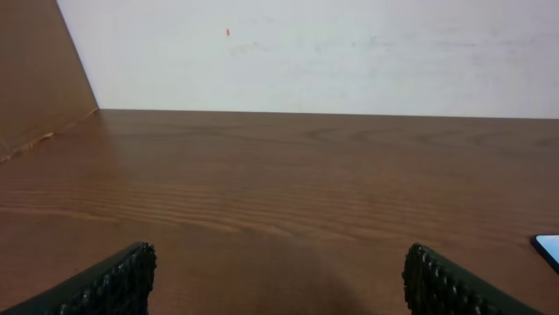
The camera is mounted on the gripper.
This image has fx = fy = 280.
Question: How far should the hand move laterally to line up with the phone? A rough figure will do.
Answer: Relative to the jaws, the side-to-side position of the phone is 27 cm right.

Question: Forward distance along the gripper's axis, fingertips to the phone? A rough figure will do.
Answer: The approach-axis offset between the TCP and the phone is 15 cm.

